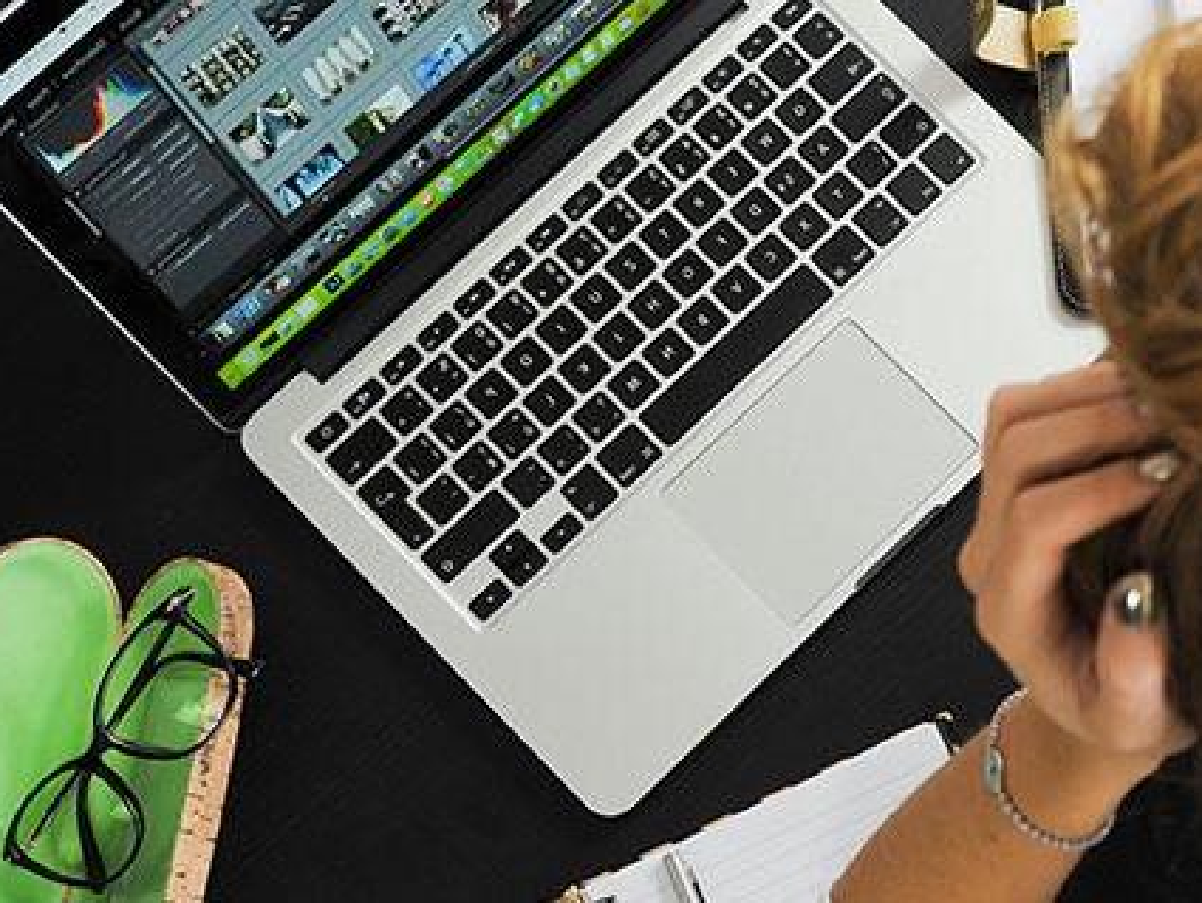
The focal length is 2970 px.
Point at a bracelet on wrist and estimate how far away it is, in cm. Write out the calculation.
Pixel: (1008, 802)
Edge pixels: (988, 720), (1070, 850)
Size in the image = sqrt((1070 - 988)^2 + (850 - 720)^2) = 154 px
Physical size ≈ 5.5 cm
Distance from the camera = focal length * physical size / size in the image = 2970 * 5.5 / 154 = 106.1 cm
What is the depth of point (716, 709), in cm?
116.4
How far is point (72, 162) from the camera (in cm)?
104.3
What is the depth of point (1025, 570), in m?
0.890
